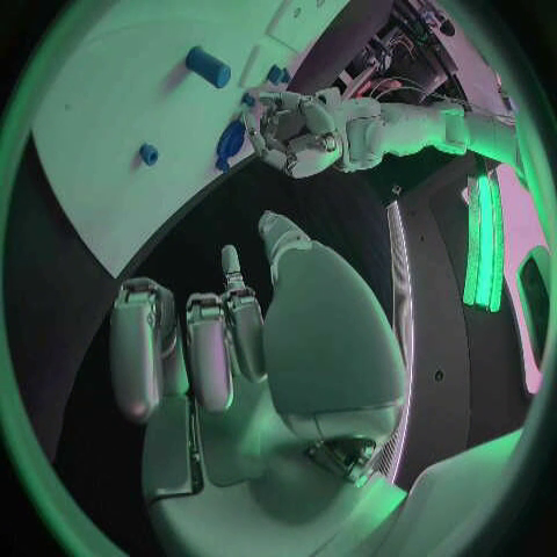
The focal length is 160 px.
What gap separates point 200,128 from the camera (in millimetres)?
148

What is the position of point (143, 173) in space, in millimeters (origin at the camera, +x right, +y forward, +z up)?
(-136, 115, 87)

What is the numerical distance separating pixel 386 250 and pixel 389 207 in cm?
81.4

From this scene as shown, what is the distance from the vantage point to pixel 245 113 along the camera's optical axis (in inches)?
7.94

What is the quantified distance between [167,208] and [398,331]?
2094 millimetres

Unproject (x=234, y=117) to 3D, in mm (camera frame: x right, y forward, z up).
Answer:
(-61, 192, 200)

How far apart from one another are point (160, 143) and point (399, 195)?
291.0 centimetres

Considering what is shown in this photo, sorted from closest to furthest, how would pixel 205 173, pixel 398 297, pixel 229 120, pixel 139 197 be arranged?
pixel 139 197
pixel 229 120
pixel 205 173
pixel 398 297

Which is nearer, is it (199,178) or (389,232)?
(199,178)

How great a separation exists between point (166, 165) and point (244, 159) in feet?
0.89

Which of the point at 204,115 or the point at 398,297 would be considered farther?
the point at 398,297

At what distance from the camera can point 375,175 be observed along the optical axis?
73.88 inches

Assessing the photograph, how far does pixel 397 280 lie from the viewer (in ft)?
5.39

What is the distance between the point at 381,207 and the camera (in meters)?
1.94

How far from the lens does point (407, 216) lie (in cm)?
175.0

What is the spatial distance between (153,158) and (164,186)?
7.7cm

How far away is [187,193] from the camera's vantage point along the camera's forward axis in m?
0.23

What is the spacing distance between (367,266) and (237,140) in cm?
137.2

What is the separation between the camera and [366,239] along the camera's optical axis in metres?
1.34

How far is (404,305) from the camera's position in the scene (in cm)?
148.0

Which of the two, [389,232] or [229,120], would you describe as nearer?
[229,120]

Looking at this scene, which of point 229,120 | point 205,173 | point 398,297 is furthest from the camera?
point 398,297

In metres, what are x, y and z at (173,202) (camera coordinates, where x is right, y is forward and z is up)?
(-0.158, 0.206, 0.095)
